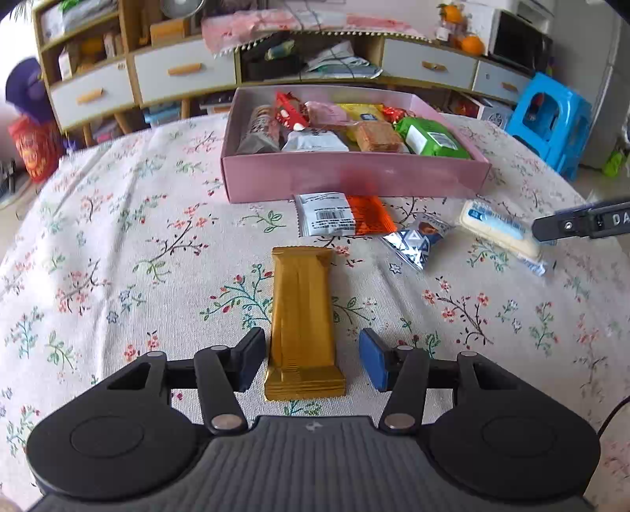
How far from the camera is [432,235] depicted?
0.682 feet

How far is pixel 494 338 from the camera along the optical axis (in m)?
0.17

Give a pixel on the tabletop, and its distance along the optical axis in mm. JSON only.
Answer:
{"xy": [117, 236], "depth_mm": 210}

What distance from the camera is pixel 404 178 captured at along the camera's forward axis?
0.24 meters

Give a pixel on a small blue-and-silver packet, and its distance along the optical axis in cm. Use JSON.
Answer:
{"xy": [415, 240], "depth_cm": 20.5}

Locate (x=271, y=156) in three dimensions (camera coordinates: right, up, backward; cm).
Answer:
(-3.0, 8.2, -20.7)

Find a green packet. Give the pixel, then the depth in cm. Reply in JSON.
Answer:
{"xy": [431, 138], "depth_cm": 25.4}

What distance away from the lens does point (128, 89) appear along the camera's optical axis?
752 millimetres

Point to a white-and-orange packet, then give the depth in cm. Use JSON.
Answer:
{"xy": [343, 215], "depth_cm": 21.6}

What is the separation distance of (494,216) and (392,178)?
9.6cm

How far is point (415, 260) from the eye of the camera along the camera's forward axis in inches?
7.93

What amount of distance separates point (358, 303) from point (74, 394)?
196 millimetres

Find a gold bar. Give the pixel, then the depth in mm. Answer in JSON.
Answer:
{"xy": [301, 315], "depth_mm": 153}

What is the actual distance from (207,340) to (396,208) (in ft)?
0.61

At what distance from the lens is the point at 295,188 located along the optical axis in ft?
0.77

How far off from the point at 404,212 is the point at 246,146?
157 millimetres

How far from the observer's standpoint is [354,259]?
202 mm

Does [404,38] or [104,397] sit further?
[404,38]

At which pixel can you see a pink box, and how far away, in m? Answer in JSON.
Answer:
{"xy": [354, 179], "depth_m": 0.234}

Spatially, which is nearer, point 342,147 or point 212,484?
point 212,484

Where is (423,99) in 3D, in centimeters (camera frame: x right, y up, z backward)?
(58.4, 87.9, -127.1)

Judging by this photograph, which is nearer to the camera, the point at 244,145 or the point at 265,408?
the point at 265,408

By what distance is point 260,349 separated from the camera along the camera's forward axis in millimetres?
128
